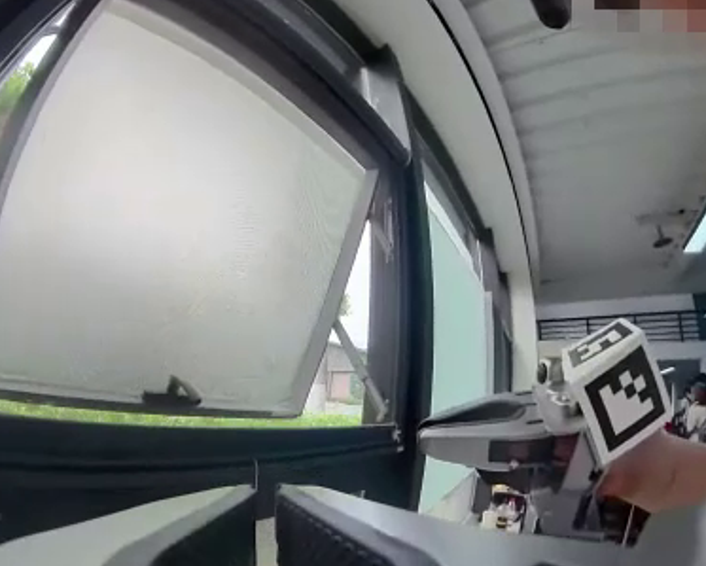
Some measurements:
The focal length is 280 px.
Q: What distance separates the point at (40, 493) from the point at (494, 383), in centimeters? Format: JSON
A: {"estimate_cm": 244.2}
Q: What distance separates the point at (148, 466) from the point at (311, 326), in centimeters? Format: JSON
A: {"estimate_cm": 63.5}
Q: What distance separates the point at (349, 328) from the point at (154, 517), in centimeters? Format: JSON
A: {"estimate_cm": 75.7}
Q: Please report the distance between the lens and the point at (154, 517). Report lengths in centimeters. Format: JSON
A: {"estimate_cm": 4.9}
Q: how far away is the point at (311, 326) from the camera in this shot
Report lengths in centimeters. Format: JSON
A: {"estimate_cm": 80.8}
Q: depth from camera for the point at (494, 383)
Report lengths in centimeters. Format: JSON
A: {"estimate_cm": 207.2}
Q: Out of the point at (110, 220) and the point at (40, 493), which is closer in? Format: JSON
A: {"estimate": "point at (40, 493)"}
